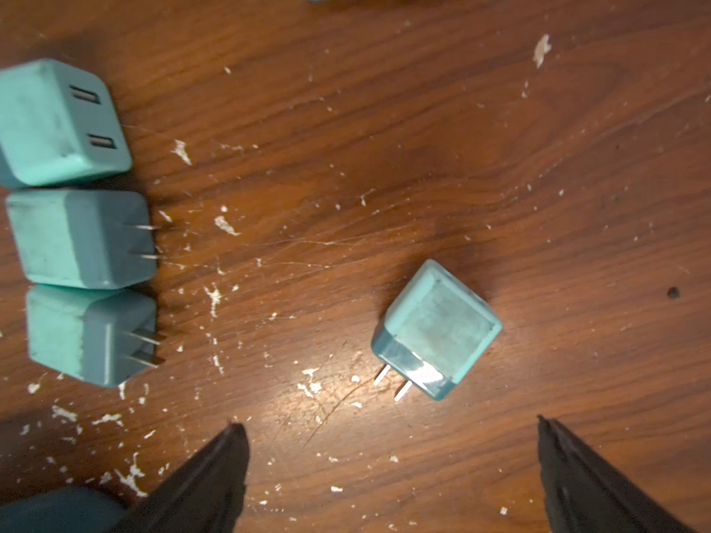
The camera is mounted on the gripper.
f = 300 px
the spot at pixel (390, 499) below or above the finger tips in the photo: below
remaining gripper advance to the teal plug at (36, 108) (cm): 7
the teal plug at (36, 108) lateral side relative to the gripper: left
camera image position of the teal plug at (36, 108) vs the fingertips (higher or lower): higher
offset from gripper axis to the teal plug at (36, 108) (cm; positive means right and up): -14, 9
